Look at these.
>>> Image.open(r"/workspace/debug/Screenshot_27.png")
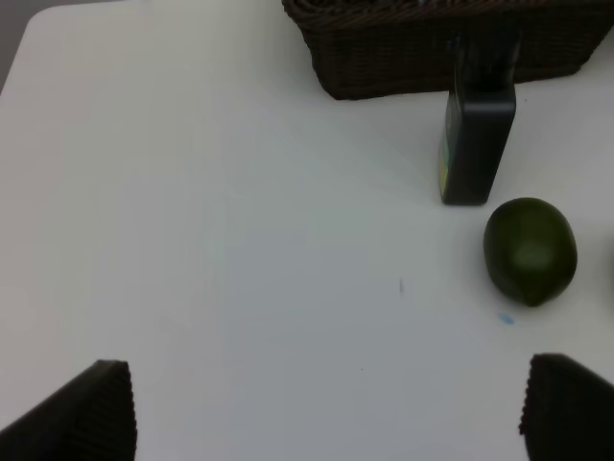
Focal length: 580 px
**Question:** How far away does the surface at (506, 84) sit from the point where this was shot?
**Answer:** 14.5 inches

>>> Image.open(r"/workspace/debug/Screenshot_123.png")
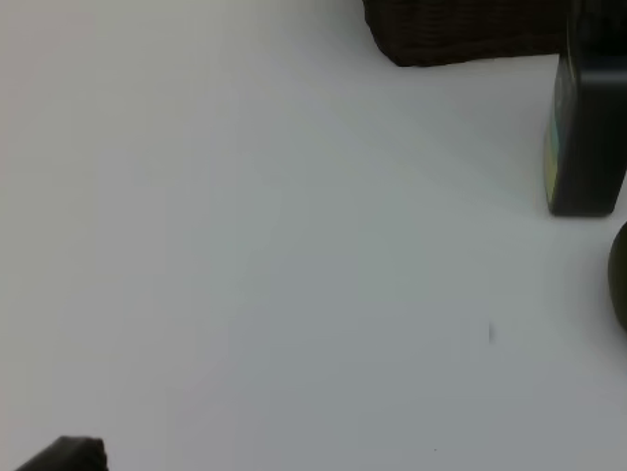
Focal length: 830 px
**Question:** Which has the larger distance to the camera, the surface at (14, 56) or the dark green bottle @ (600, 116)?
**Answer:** The surface at (14, 56)

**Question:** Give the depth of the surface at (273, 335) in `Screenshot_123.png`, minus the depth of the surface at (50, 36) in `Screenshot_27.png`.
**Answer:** -6.7 inches

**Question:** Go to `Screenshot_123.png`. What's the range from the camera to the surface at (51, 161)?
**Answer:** 19.5 inches

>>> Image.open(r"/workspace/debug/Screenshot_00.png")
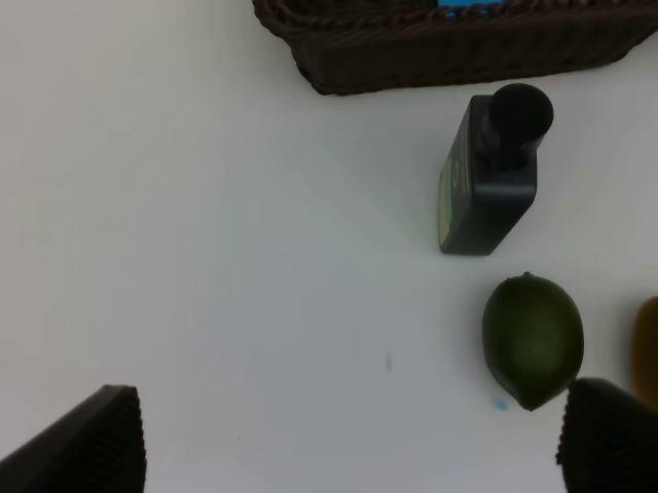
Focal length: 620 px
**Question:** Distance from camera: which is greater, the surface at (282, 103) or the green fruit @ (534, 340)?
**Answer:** The surface at (282, 103)

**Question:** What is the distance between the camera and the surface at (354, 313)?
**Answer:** 16.4 inches

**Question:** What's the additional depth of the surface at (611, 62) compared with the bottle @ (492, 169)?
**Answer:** 5.5 inches

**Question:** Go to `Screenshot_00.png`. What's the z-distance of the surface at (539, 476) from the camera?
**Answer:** 15.2 inches

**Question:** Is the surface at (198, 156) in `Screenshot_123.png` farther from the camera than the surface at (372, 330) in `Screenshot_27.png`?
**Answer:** Yes

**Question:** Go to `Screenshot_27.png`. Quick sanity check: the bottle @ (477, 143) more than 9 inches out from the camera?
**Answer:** Yes

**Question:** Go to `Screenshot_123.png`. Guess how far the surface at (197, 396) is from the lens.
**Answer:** 15.6 inches

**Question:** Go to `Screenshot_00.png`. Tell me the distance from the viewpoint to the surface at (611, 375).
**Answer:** 16.2 inches

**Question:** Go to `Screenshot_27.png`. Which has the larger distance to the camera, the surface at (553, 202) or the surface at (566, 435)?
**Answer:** The surface at (553, 202)

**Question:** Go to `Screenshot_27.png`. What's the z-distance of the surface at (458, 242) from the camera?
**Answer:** 16.9 inches

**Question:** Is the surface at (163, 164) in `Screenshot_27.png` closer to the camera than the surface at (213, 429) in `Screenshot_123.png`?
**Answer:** No

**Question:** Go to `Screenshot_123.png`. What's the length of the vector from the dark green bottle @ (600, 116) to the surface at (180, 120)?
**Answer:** 9.8 inches

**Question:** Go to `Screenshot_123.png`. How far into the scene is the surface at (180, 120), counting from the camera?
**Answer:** 20.0 inches

